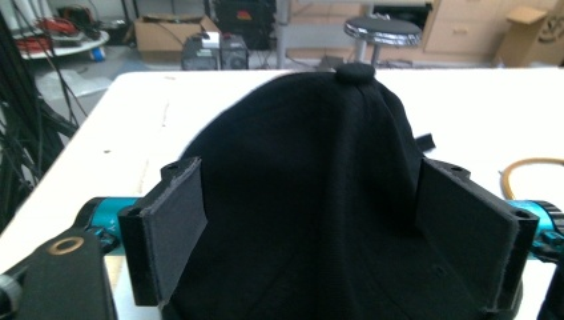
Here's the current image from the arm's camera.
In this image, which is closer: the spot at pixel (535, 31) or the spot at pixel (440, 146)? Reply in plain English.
The spot at pixel (440, 146) is in front.
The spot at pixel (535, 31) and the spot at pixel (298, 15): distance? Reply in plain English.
Best guess: 7 ft.
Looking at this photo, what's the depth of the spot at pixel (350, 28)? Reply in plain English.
I'd estimate 4 ft.
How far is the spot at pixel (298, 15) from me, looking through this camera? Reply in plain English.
Roughly 7 ft from the viewpoint.
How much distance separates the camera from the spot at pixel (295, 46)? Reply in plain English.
It's roughly 6 ft from the lens.
